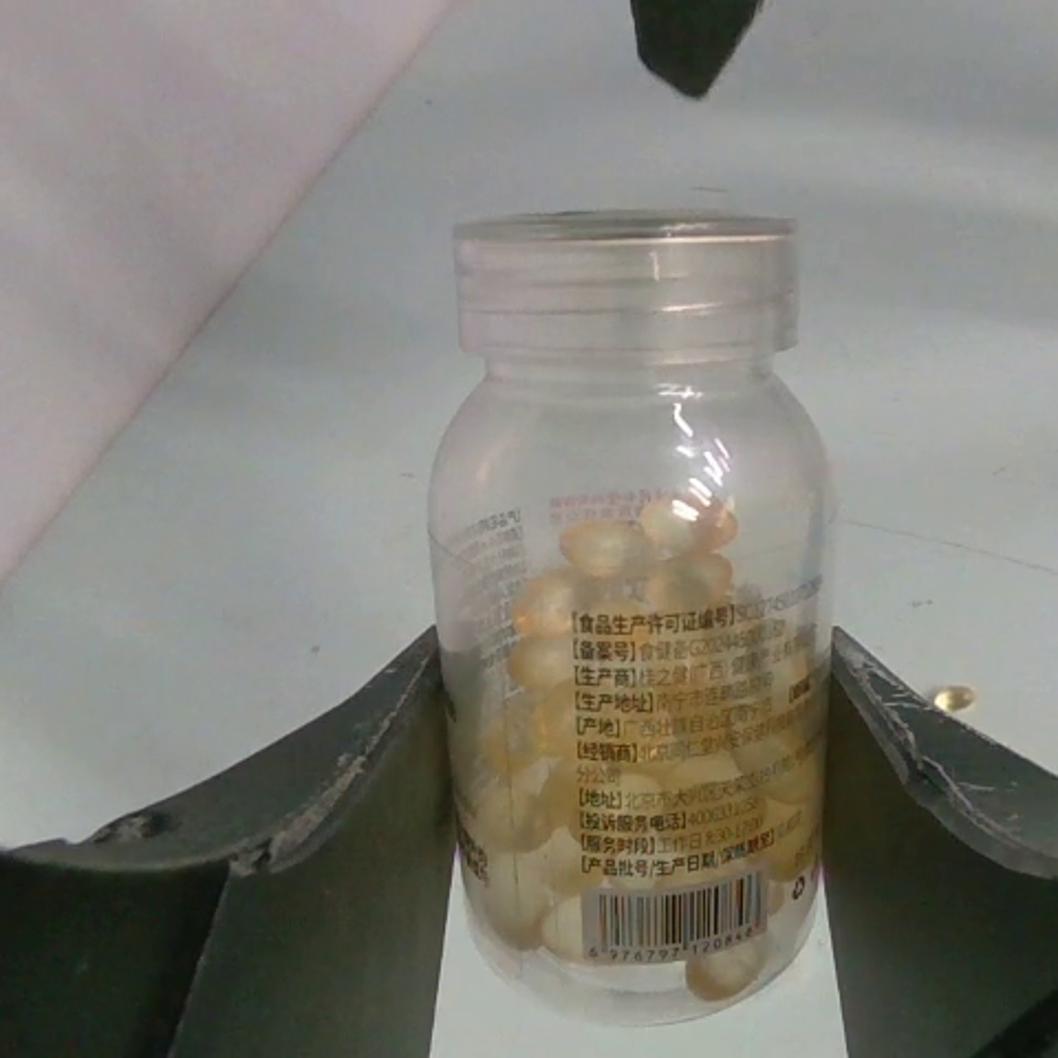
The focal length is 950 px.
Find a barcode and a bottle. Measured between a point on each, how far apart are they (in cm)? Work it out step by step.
Barcode: pixel (649, 926), depth ≈ 10.9 cm
Bottle: pixel (629, 472), depth ≈ 10.1 cm
Difference in the image plane ≈ 5.2 cm
Depth difference = 10.9 − 10.1 = 0.8 cm
Distance = √(difference in the image plane² + depth difference²) = √(5.2² + 0.8²) = 5.3 cm
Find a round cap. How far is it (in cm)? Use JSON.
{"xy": [649, 285], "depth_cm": 9.5}
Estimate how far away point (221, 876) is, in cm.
6.0
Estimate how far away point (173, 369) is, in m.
0.63
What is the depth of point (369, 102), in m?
0.71
